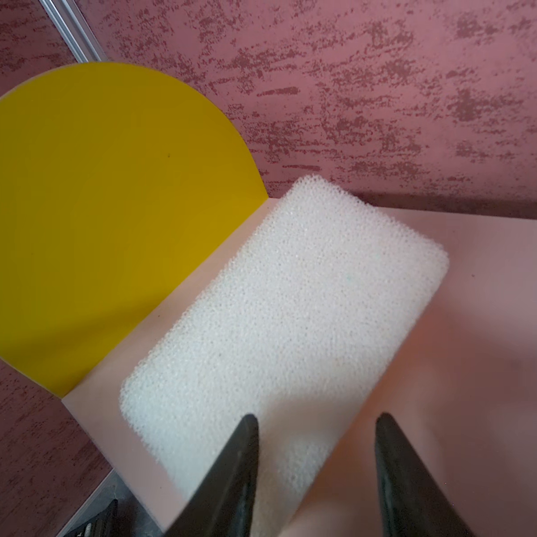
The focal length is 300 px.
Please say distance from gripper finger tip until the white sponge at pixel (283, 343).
2.8cm.

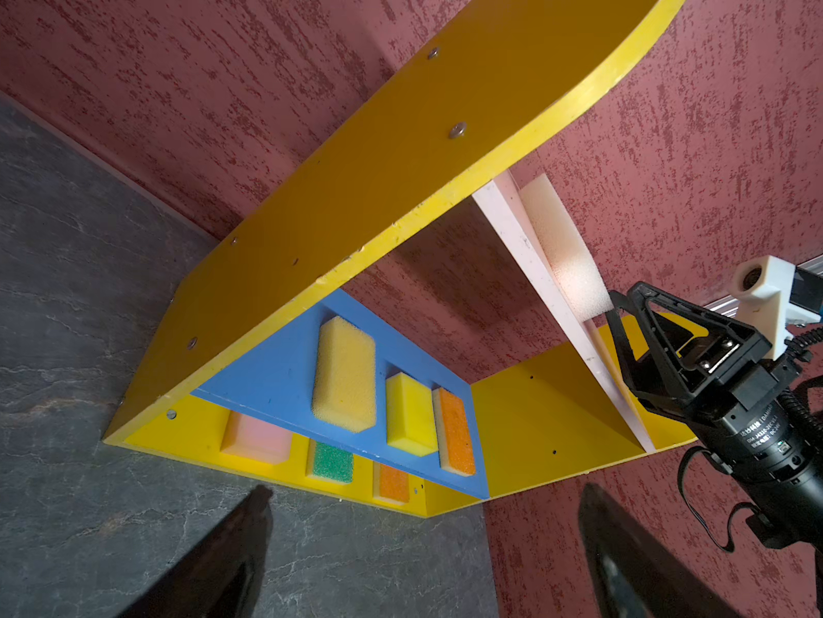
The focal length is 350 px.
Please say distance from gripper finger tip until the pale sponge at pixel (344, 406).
28.4cm.

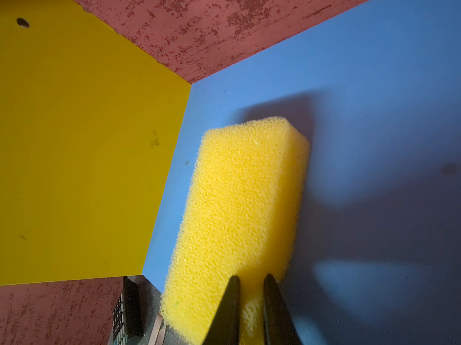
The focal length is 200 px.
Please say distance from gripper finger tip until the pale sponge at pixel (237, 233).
2.4cm.

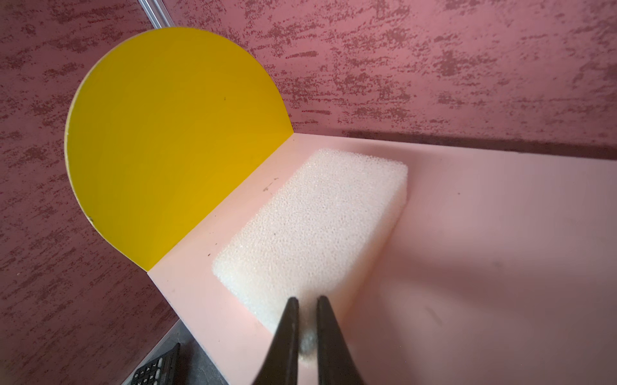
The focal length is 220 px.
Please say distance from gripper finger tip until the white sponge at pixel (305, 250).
2.7cm.

